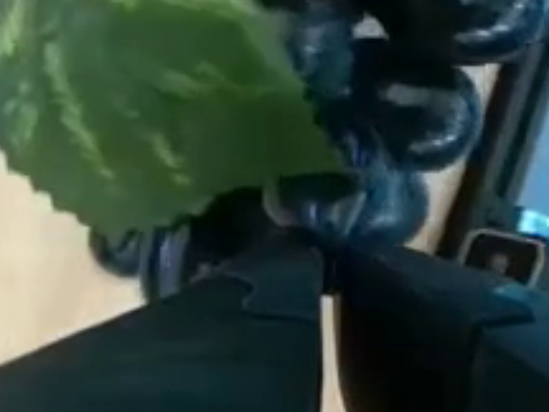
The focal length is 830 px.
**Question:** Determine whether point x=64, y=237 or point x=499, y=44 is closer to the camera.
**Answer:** Point x=499, y=44.

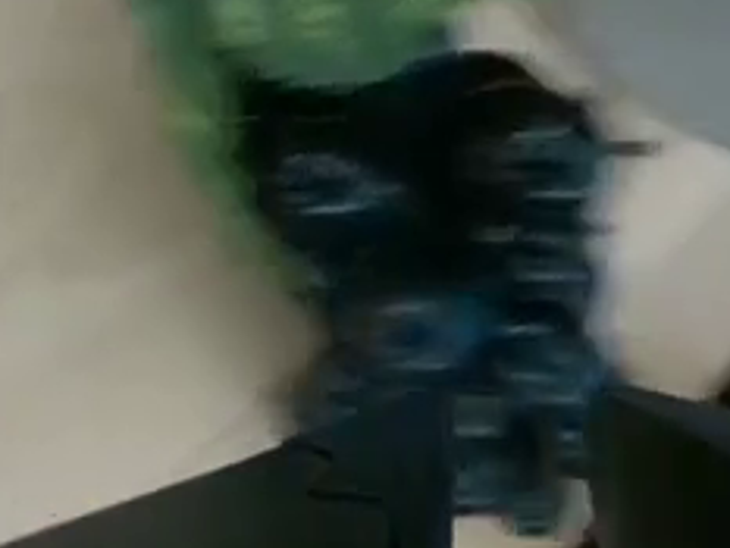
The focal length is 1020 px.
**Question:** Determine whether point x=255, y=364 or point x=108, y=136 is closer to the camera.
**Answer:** Point x=108, y=136.

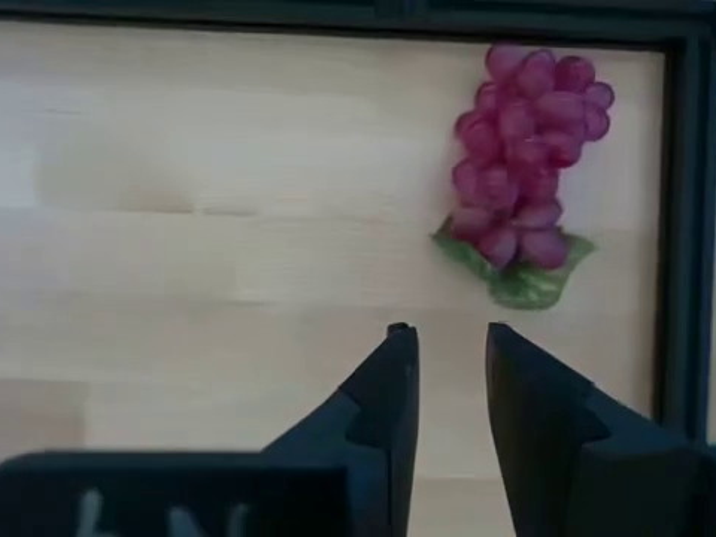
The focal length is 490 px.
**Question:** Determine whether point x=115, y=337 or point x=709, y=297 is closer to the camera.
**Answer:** Point x=709, y=297.

